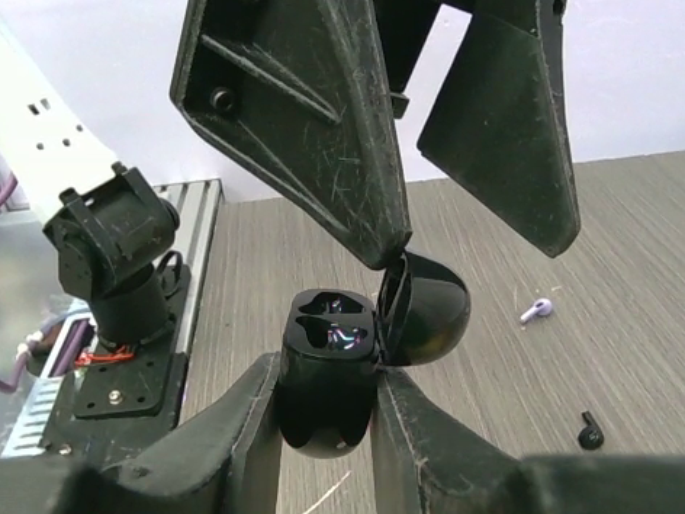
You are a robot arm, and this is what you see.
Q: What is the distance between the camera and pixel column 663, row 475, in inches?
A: about 1.3 in
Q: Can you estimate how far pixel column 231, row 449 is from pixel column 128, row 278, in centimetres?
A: about 38.8 cm
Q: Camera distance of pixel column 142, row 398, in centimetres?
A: about 43.8 cm
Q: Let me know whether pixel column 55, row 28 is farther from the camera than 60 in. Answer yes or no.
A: no
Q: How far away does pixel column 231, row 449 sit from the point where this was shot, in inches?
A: about 3.2 in
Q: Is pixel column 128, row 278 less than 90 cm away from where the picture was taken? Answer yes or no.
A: yes
